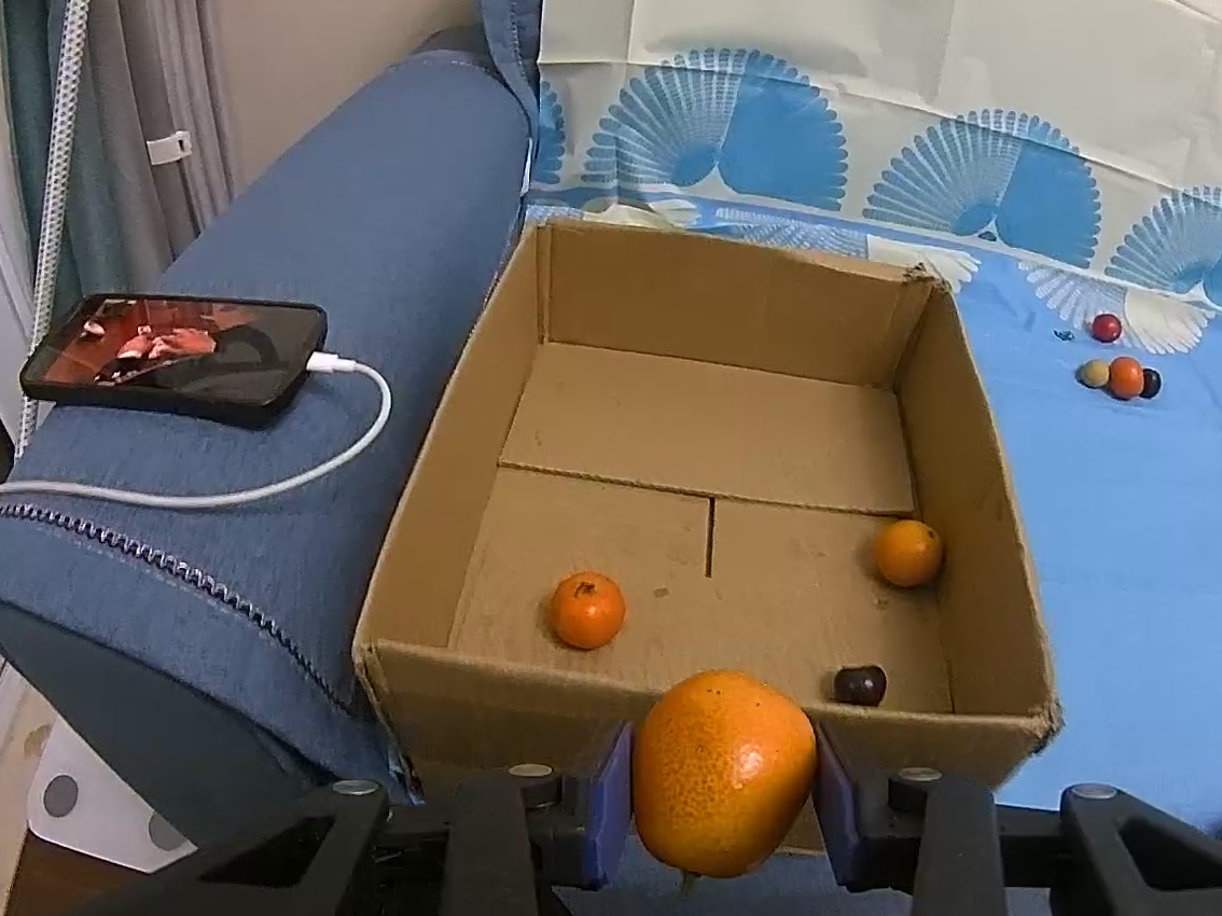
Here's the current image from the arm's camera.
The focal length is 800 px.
Which side of the dark small fruit at [871, 680] is the inner side, facing the orange at [584, 612], in the image, left or right? -> Left.
From the camera's view, which way should the phone be slid if it is meant to get closer to the dark small fruit at [871, 680] sideways: right or left? -> Right.
If you stood in front of the camera, facing it, which way, left or right, would you turn your head to look straight at the phone? -> Right.
Cutting away the image from the bottom up, is the phone gone before the dark small fruit at [871, 680]? -> No.
